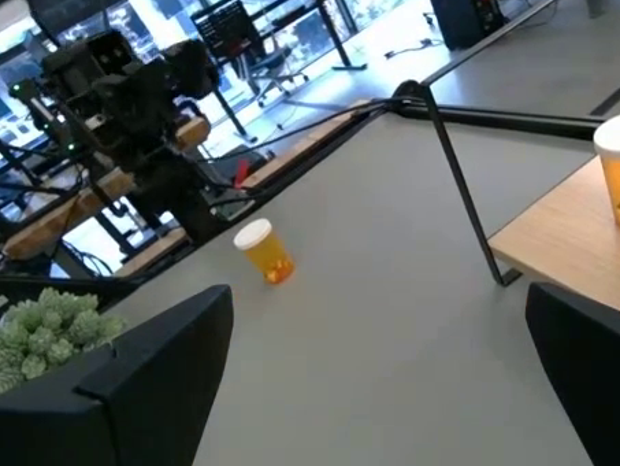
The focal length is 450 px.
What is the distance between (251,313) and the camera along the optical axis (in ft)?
1.66

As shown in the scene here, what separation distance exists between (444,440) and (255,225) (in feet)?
1.07

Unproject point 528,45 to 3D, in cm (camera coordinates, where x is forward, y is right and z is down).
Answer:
(260.7, 133.4, -113.9)

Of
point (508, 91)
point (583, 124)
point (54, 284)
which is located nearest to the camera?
point (583, 124)

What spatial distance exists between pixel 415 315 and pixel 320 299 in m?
0.11

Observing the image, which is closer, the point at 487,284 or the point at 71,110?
the point at 487,284

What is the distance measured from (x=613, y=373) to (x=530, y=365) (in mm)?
251

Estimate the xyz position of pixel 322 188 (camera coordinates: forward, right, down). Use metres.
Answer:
(0.670, 0.020, -0.066)

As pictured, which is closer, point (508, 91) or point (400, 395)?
point (400, 395)

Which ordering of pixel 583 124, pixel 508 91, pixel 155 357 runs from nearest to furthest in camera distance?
pixel 155 357 → pixel 583 124 → pixel 508 91

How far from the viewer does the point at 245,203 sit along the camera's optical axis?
72.6cm

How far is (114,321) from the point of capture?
20.08 inches

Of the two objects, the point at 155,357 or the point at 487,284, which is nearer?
the point at 155,357

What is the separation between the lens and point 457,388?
311mm

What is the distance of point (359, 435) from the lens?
32.1cm

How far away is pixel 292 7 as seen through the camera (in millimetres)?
3323

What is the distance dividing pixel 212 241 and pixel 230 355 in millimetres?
270

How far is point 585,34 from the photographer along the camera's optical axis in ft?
7.73

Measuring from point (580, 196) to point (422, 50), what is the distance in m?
3.35

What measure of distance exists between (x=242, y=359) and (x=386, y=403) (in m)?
0.17

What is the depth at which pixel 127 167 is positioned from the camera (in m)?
0.60

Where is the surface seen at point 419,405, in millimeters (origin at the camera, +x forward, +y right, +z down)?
(316, 79, 124)

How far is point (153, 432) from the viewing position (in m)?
0.07
